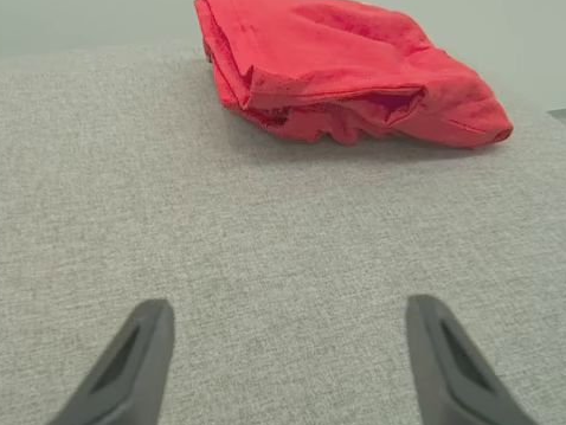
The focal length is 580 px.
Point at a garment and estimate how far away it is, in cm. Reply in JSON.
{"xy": [333, 68], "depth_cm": 27.5}
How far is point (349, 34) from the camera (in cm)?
31.1
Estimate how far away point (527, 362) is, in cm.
21.1
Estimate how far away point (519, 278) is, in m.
0.241
